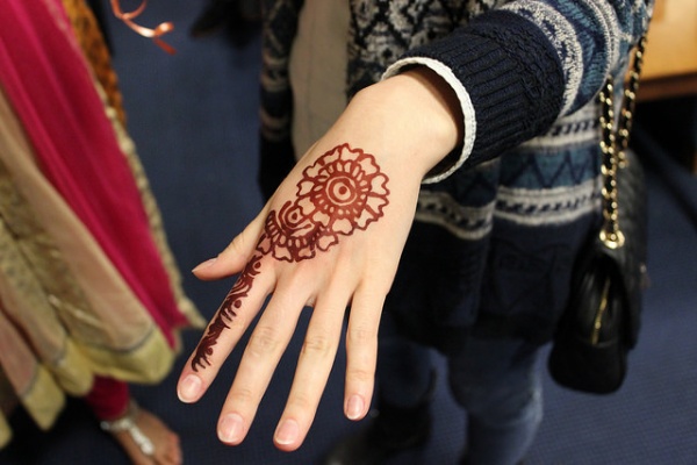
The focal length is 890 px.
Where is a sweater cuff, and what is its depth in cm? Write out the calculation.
Pixel: (501, 79)
Edge pixels: (472, 21), (530, 137)
Size in the image = sqrt((530 - 472)^2 + (137 - 21)^2) = 130 px
Physical size: about 7.9 cm
Depth = focal length * physical size / size in the image = 890 * 7.9 / 130 = 54.1 cm
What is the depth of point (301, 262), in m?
0.526
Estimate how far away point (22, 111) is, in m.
0.750
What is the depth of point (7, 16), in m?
0.713
